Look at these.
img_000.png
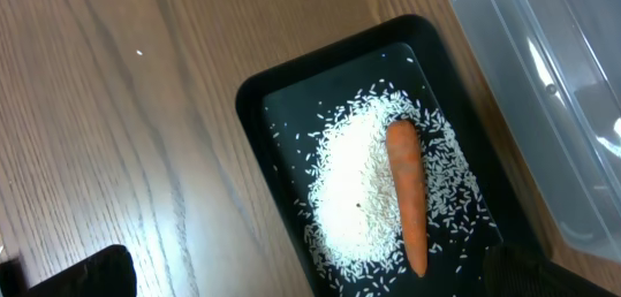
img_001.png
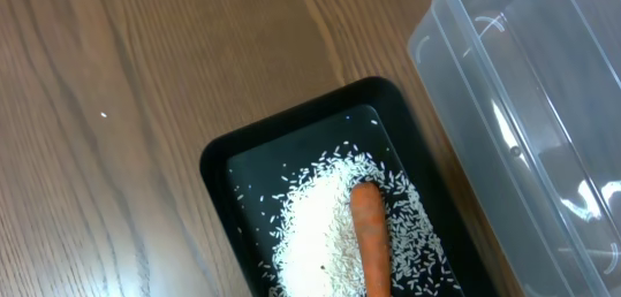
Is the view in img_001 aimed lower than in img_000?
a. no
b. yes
a
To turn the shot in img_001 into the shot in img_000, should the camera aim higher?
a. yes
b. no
b
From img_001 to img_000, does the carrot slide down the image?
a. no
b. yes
a
